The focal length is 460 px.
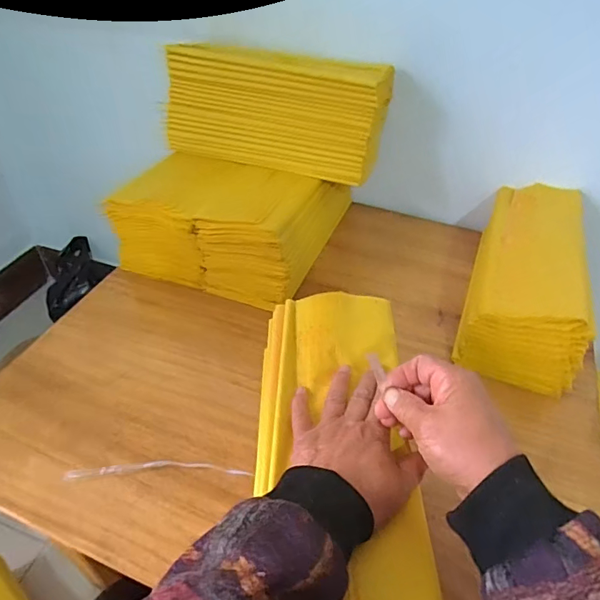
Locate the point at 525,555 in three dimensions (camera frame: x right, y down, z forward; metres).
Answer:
(0.125, 0.142, 0.258)

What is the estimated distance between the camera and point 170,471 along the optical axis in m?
0.472

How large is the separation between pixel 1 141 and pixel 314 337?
3.487 ft

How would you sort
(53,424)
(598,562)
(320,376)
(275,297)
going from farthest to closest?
(275,297) > (53,424) > (320,376) > (598,562)

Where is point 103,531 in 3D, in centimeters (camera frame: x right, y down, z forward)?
(-18.1, 21.4, 42.8)

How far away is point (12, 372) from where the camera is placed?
21.97 inches

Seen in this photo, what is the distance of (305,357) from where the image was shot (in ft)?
1.466

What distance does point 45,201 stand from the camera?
1.222 m

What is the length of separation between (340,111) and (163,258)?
323 mm

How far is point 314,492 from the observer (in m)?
0.310

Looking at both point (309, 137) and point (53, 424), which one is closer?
point (53, 424)

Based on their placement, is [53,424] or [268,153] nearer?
[53,424]

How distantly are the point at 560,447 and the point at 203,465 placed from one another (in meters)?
0.375

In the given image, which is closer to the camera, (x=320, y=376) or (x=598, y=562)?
(x=598, y=562)

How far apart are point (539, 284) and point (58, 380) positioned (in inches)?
22.90

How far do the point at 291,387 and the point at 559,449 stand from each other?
0.977 ft

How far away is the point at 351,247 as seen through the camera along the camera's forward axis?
0.745 metres

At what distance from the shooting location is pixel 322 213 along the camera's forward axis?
2.314ft

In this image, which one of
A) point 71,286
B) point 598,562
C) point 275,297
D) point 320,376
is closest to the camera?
point 598,562

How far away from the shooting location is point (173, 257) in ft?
2.147

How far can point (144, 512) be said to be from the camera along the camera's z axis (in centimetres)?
44.2

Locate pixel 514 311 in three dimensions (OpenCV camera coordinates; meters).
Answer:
(0.244, 0.013, 0.528)
